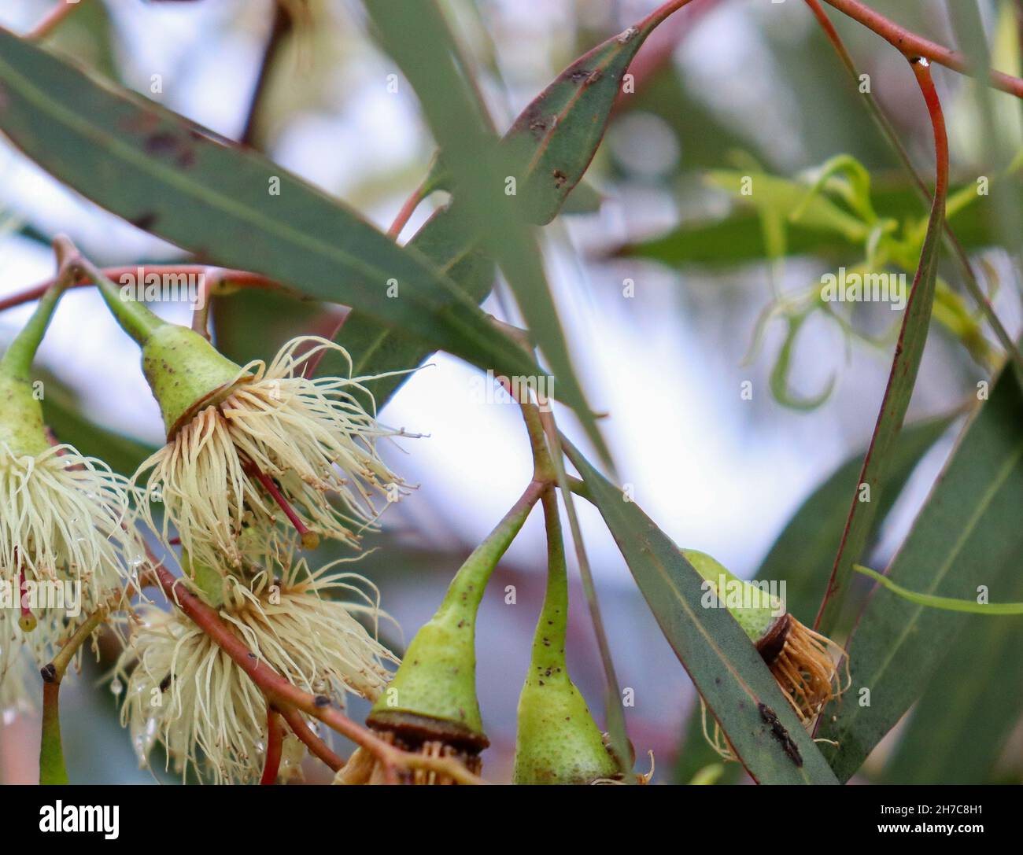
Quick one: the green seed capsule near [555, 694] nearer the lens than the blurred leaf near [799, 237]? Yes or no? Yes
farther from camera: the surface at [4, 407] or the surface at [332, 282]? The surface at [4, 407].
Depth estimate for the long narrow leaf near [893, 388], please. I'd say 6.5 inches.
Measure the straight-line distance from the long narrow leaf near [893, 388] to the green seed capsule near [555, 694]. My estimate is 1.9 inches.
What's the spatial distance between the surface at [960, 557] and the blurred leaf near [799, 237]? Best guess: 3.6 inches.
